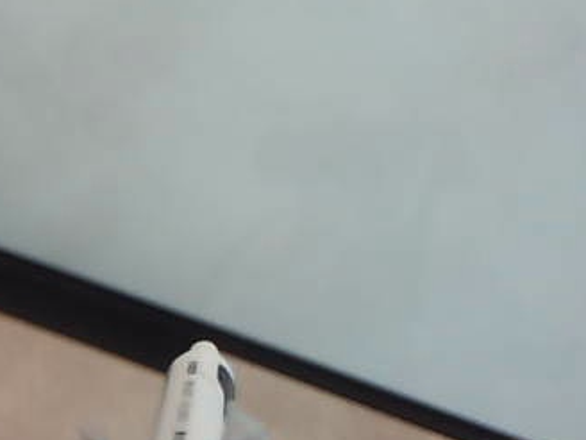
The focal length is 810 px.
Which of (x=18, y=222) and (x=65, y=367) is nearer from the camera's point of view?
(x=18, y=222)

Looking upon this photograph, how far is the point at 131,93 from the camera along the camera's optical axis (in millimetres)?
324

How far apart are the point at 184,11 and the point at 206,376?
0.20 meters

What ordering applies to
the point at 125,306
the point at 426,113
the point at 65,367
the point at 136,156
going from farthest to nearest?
the point at 65,367 > the point at 125,306 > the point at 136,156 > the point at 426,113

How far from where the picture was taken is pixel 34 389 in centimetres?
51.6

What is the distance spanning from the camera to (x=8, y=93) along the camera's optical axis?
344 mm

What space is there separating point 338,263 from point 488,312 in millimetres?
62

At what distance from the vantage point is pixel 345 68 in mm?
290

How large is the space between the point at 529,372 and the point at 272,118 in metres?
0.15

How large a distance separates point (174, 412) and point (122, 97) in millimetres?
233

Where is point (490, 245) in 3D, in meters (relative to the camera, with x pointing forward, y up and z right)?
(0.317, -0.009, 0.075)

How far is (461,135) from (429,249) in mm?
53

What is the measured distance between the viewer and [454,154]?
298 mm

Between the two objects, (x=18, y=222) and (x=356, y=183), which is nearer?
(x=356, y=183)

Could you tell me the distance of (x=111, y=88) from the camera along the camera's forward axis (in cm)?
32.6

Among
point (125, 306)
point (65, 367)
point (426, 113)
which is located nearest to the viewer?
point (426, 113)

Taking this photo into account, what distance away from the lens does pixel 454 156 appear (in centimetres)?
29.9

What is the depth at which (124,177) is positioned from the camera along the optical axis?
0.35 meters

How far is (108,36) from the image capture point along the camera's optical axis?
31.3 centimetres

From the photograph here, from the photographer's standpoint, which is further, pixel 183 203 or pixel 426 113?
pixel 183 203

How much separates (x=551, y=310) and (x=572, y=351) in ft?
0.07

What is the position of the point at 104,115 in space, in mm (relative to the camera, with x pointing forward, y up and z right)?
(334, 44, -79)

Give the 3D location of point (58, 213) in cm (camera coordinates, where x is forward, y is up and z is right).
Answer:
(37.3, 0.3, -10.9)
